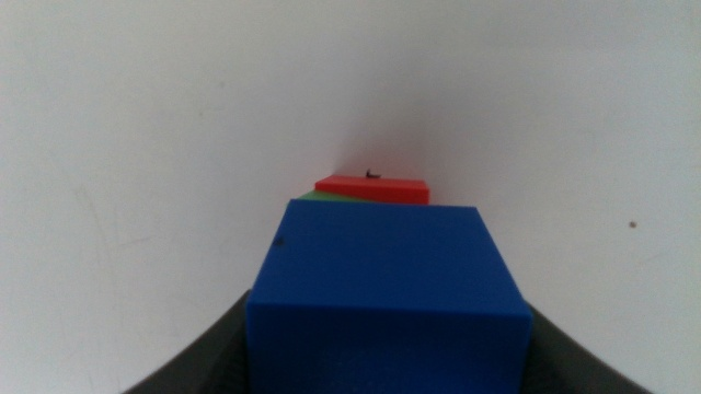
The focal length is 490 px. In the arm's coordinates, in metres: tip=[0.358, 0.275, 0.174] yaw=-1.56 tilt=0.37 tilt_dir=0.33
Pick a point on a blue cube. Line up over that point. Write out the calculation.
Blue cube: pixel (388, 312)
Where the gripper would land: (373, 333)
Error right in the image ≈ 0.004 m
Error up in the image ≈ 0.011 m
Image right, in the arm's axes = (cos(yaw), sin(yaw)) = (cos(-1.56), sin(-1.56)) = (0.011, -1.000)
Image up, in the arm's axes = (-sin(yaw), cos(yaw)) = (1.000, 0.011)
Move = error right × image right + error up × image up = 0.004 × (0.011, -1.000) + 0.011 × (1.000, 0.011) = (0.011, -0.004) m
Target = tip + move = (0.358, 0.275) + (0.011, -0.004) = (0.369, 0.271) m
Distance to move = √(0.011² + (-0.004)²) = 0.012 m
Lined up before moving (within 0.02 m)? 0.012 < 0.02, so yes
